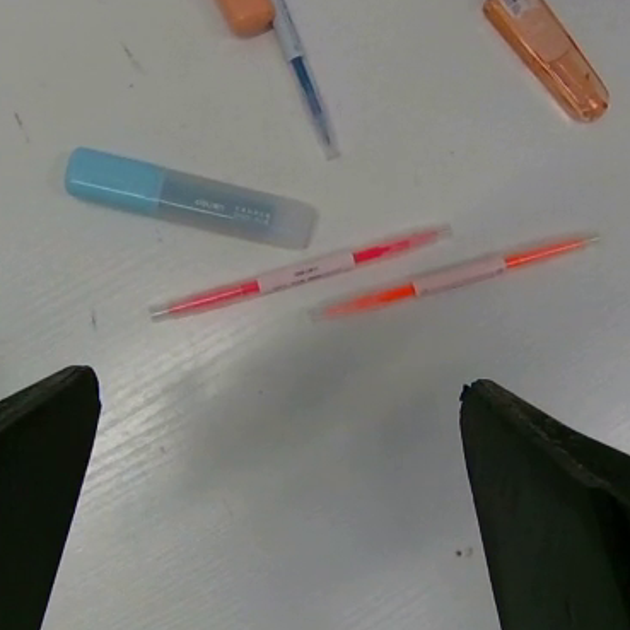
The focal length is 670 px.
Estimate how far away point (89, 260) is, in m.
0.32
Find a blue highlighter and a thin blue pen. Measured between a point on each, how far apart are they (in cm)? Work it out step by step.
Blue highlighter: at (128, 185), depth ≈ 31.3 cm
Thin blue pen: at (285, 26), depth ≈ 33.8 cm
Offset in the image plane ≈ 11.2 cm
Depth offset = 33.8 - 31.3 = 2.5 cm
Straight-line distance = √(offset in the image plane² + depth offset²) = √(11.2² + 2.5²) = 11.5 cm
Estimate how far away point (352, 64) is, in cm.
34.5
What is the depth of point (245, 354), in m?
0.33
